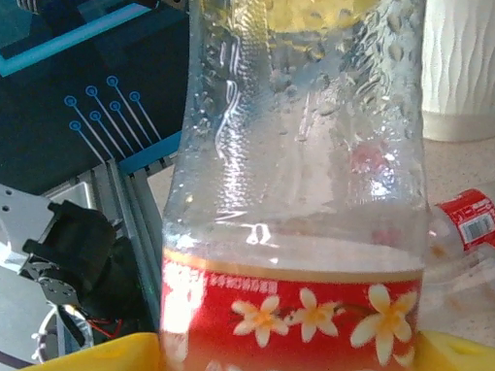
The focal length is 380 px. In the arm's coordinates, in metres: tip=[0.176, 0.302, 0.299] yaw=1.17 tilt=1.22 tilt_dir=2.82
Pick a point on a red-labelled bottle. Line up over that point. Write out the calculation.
Red-labelled bottle: pixel (292, 363)
Where the gripper would land: (285, 352)
Error right in the image ≈ 0.006 m
Error up in the image ≈ -0.013 m
Image right, in the arm's axes = (cos(yaw), sin(yaw)) = (cos(1.17), sin(1.17)) = (0.390, 0.921)
Image up, in the arm's axes = (-sin(yaw), cos(yaw)) = (-0.921, 0.390)
Move = error right × image right + error up × image up = 0.006 × (0.390, 0.921) + (-0.013) × (-0.921, 0.390) = (0.014, 0.000) m
New position = tip + move = (0.176, 0.302) + (0.014, 0.000) = (0.190, 0.302) m
Length of the move = √(0.014² + 0.000²) = 0.014 m
Lined up before the move (within 0.02 m)? 0.014 < 0.02, so yes
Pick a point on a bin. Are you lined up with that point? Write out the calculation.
Bin: pixel (493, 52)
Where the gripper would land: (285, 352)
Error right in the image ≈ 0.203 m
Error up in the image ≈ 0.365 m
Image right, in the arm's axes = (cos(yaw), sin(yaw)) = (cos(1.17), sin(1.17)) = (0.390, 0.921)
Image up, in the arm's axes = (-sin(yaw), cos(yaw)) = (-0.921, 0.390)
Move = error right × image right + error up × image up = 0.203 × (0.390, 0.921) + 0.365 × (-0.921, 0.390) = (-0.257, 0.329) m
New position = tip + move = (0.176, 0.302) + (-0.257, 0.329) = (-0.081, 0.631) m
Length of the move = √((-0.257)² + 0.329²) = 0.417 m
Lined up (within 0.02 m)? 0.417 ≥ 0.02, so no
